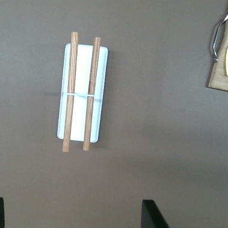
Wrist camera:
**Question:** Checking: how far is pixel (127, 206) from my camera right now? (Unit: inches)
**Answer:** 24.7 in

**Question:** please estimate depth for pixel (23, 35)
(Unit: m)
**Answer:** 0.570 m

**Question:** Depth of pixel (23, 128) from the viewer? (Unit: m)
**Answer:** 0.590 m

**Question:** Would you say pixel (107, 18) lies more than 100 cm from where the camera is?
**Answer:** no

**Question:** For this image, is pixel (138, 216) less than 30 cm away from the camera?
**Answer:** no

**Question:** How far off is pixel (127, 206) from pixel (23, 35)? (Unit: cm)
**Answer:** 52.2 cm

